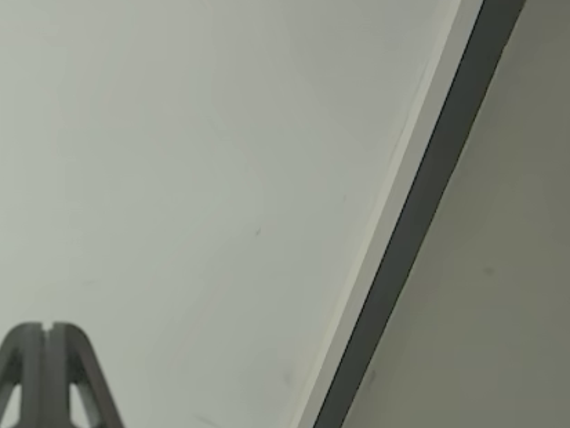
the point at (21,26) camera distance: 0.610 meters
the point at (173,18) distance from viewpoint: 0.662 meters
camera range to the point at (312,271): 0.849 meters
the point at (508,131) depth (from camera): 0.783 meters
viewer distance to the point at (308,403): 0.934 meters
